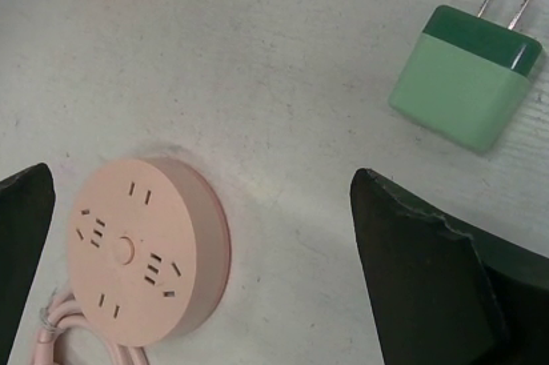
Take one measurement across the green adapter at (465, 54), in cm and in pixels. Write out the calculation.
Real size: about 4.3 cm
Opposite edges: (422, 32), (529, 86)
Size in the image = sqrt((529 - 422)^2 + (86 - 32)^2) = 120 px
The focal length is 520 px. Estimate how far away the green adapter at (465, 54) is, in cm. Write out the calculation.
Depth = focal length * real size / size in the image = 520 * 4.3 / 120 = 18.6 cm
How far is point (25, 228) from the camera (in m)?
0.13
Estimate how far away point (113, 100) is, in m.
0.34
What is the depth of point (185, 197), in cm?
26.5
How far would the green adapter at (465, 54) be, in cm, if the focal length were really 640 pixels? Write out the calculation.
Depth = focal length * real size / size in the image = 640 * 4.3 / 120 = 22.9 cm
